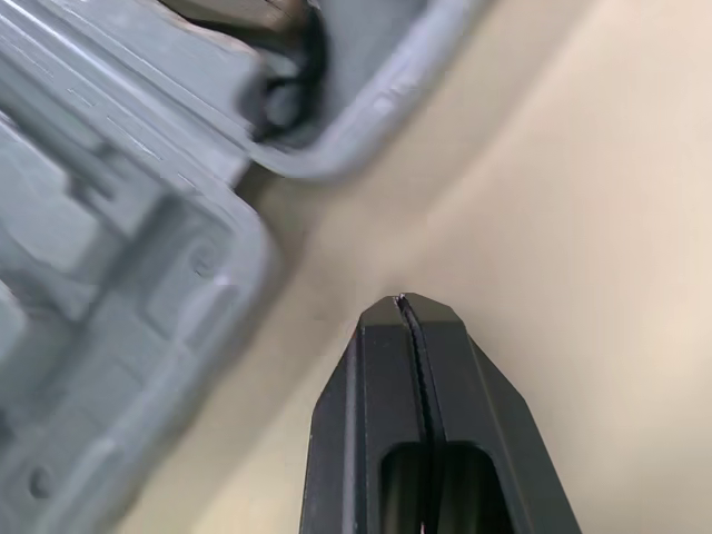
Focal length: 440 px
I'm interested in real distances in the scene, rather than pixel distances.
**Please estimate how far pixel (65,516) lies from pixel (48,261).**
Approximately 5.6 cm.

**Please tell me the depth of pixel (402,395) as seen from the camera.**
It's 6.3 cm away.

**How far does pixel (444,466) lie from the point of view of this shot?**
Its depth is about 5.9 cm.

**Please tell me the depth of pixel (178,448) as seen from the camera.**
Approximately 10.8 cm.

**Calculate the distance from pixel (178,448) to pixel (444,466).**
Somewhere around 7.7 cm.

